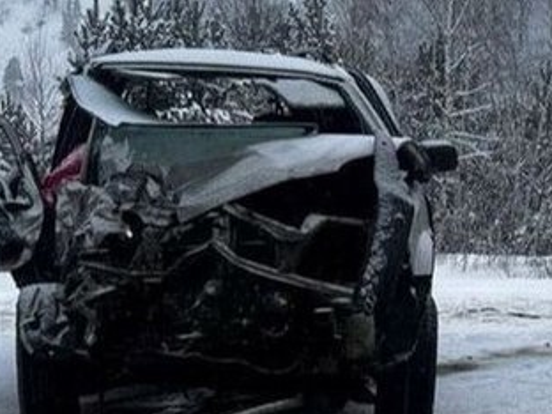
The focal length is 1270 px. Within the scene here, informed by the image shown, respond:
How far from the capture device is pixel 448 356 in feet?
28.4

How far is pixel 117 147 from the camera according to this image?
5.68 metres

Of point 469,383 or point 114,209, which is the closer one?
point 114,209

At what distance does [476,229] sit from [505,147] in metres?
3.99

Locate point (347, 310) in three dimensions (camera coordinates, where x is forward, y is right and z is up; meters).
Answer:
(4.91, 0.27, -0.39)

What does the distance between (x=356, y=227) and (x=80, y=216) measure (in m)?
1.09

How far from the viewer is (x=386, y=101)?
722 cm

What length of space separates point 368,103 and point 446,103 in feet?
74.7

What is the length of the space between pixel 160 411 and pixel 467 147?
23.3 meters

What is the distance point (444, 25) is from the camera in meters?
30.9

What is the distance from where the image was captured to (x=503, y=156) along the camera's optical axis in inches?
1120

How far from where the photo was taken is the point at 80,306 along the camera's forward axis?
16.3ft

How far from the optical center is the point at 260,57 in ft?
22.6

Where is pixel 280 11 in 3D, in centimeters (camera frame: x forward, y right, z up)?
(4460, 16, 691)

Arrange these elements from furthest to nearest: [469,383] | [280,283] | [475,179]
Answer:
[475,179] > [469,383] > [280,283]

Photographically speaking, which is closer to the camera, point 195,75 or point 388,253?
point 388,253

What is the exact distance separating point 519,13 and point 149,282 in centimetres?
3719

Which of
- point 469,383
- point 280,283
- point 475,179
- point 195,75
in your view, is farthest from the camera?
point 475,179

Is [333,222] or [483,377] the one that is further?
[483,377]

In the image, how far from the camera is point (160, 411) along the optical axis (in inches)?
210

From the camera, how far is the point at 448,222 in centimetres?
2506

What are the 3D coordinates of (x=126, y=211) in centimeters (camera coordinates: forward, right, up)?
(486, -57, -2)

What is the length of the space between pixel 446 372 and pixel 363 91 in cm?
205
